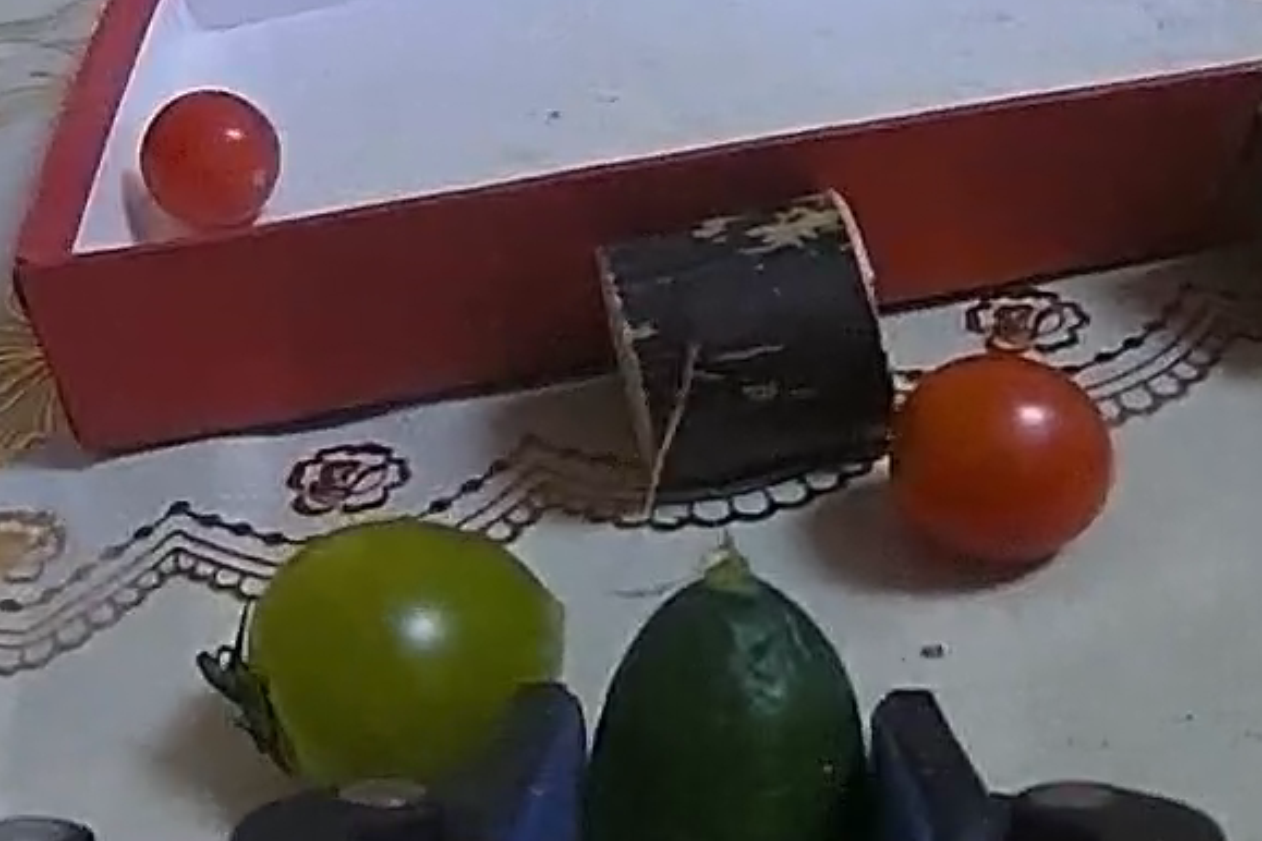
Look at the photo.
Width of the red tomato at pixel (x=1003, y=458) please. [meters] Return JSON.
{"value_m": 0.028}
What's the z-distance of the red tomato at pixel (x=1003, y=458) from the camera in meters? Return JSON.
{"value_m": 0.195}
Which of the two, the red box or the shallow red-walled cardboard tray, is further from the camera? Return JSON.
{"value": "red box"}
